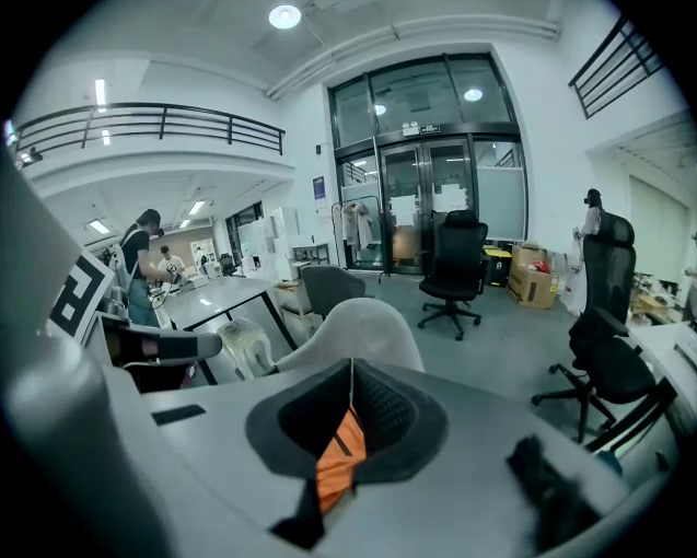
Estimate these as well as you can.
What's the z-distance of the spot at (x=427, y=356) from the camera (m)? 1.17 m
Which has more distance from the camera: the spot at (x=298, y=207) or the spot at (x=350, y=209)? the spot at (x=298, y=207)
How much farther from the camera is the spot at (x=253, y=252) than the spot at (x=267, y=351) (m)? 3.61 m
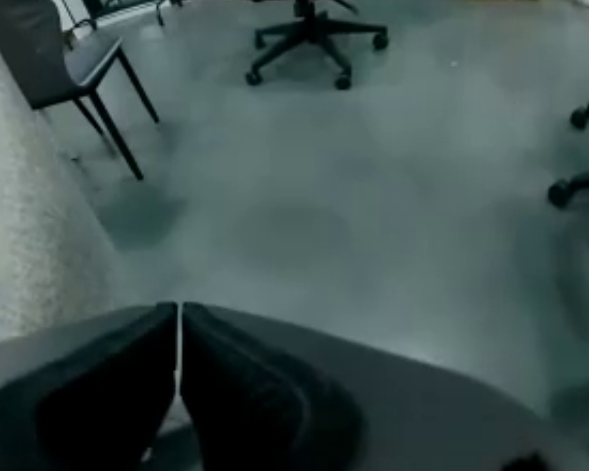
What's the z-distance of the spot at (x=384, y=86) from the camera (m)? 1.19 m
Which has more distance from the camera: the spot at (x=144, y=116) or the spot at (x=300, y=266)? the spot at (x=144, y=116)
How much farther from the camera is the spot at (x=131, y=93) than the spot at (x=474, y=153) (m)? 0.41 m
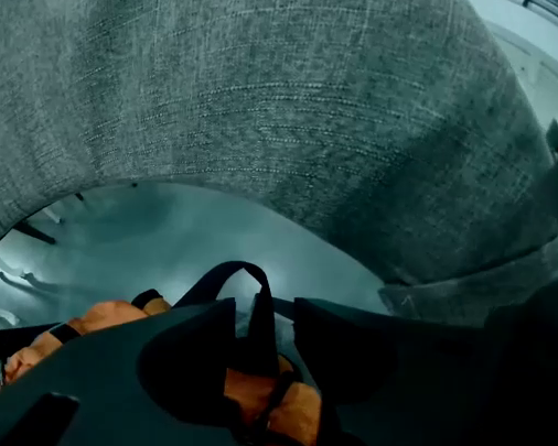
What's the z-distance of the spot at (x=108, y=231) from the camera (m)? 0.50 m
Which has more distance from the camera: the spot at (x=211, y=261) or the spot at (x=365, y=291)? the spot at (x=365, y=291)
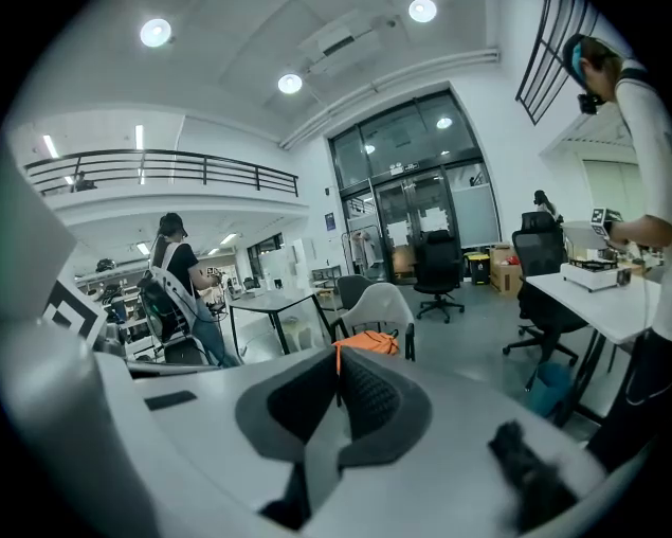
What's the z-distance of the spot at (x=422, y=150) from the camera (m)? 2.82 m
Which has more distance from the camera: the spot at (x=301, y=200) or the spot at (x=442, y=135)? the spot at (x=301, y=200)
